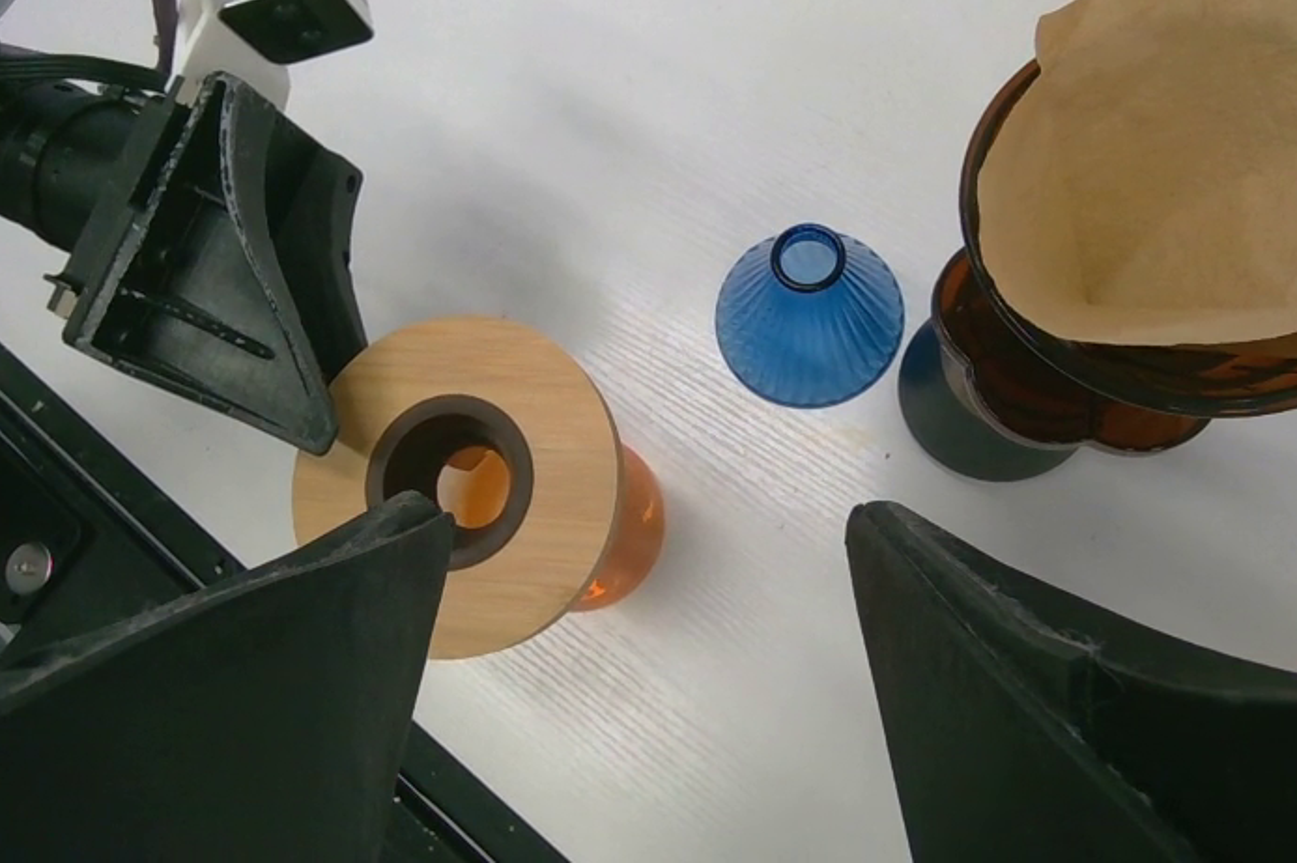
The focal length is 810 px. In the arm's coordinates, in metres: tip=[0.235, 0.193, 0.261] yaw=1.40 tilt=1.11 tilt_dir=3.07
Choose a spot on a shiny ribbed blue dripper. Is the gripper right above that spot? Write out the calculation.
Shiny ribbed blue dripper: pixel (806, 329)
Spot straight below the gripper: (757, 567)
Offset right in the picture ≈ 0.028 m
Offset up in the picture ≈ 0.102 m
Picture right, in the arm's axes = (cos(yaw), sin(yaw)) = (cos(1.40), sin(1.40)) = (0.170, 0.985)
Picture up, in the arm's axes = (-sin(yaw), cos(yaw)) = (-0.985, 0.170)
Move = offset right · picture right + offset up · picture up = 0.028 · (0.170, 0.985) + 0.102 · (-0.985, 0.170) = (-0.096, 0.045) m
New position = tip + move = (0.235, 0.193) + (-0.096, 0.045) = (0.139, 0.238) m
Distance to move = √((-0.096)² + 0.045²) = 0.106 m
Lined up (within 0.02 m)? 0.106 ≥ 0.02, so no
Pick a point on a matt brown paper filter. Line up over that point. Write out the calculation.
Matt brown paper filter: pixel (1221, 152)
Spot straight below the gripper: (757, 567)
Offset right in the picture ≈ 0.139 m
Offset up in the picture ≈ 0.099 m
Picture right, in the arm's axes = (cos(yaw), sin(yaw)) = (cos(1.40), sin(1.40)) = (0.170, 0.985)
Picture up, in the arm's axes = (-sin(yaw), cos(yaw)) = (-0.985, 0.170)
Move = offset right · picture right + offset up · picture up = 0.139 · (0.170, 0.985) + 0.099 · (-0.985, 0.170) = (-0.074, 0.154) m
New position = tip + move = (0.235, 0.193) + (-0.074, 0.154) = (0.161, 0.347) m
Distance to move = √((-0.074)² + 0.154²) = 0.171 m
Lined up before the move (within 0.02 m)? 0.171 ≥ 0.02, so no
